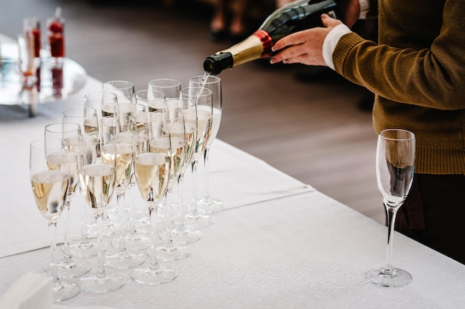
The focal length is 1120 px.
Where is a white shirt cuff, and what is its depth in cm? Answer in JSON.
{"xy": [333, 42], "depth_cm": 184.0}
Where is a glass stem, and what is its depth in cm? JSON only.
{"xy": [390, 238], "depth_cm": 159.6}
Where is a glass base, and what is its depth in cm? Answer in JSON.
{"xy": [388, 277], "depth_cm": 158.7}
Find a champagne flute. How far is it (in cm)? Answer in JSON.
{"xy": [51, 203], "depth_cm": 148.2}
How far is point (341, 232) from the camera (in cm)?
173.6
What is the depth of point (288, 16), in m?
1.94
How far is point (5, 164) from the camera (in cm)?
203.7
